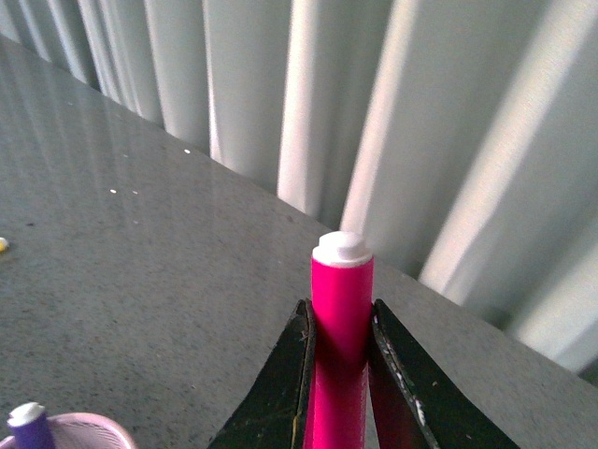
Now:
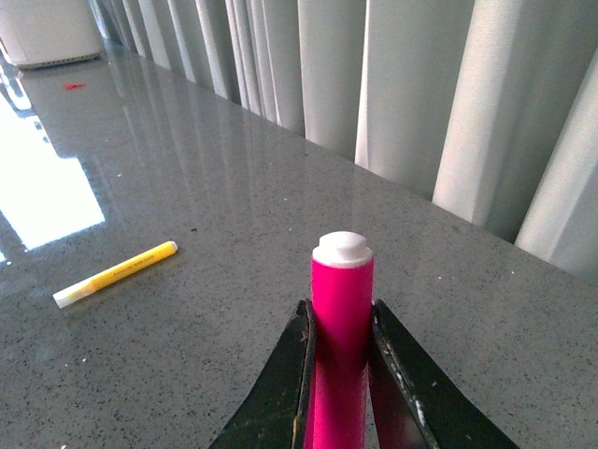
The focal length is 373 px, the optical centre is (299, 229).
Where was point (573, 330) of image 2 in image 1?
hidden
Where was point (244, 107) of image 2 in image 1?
[104, 94]
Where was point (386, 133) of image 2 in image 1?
[233, 132]
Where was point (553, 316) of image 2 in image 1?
hidden
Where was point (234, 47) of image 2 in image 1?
[88, 30]
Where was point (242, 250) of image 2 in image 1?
[82, 244]
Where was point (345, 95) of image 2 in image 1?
[198, 93]
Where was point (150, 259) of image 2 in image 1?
out of view
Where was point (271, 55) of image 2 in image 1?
[124, 45]
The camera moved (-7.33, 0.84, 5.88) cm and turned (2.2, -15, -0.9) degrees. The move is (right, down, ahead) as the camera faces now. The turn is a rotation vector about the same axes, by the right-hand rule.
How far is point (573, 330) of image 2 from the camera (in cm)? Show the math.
Same point in image 1: hidden, so can't triangulate
Depth ≈ 34.2 cm
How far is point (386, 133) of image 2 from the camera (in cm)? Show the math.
Same point in image 1: (233, 132)
Lens distortion: small
Without the rotation = (233, 132) rotated by (-2.2, 15, 0.9) degrees = (333, 148)
Shift in x = 333 - 386 = -53 px
Pixels from centre = 333 - 299 = 34 px
Depth = (focal length × move right - pixels from centre × move ahead) / shift = (373 × (-7.33) - 34 × 5.88) / (-53) = (-2734.09 - 199.92) / (-53) = -2934.01 / (-53) = 55.4 cm
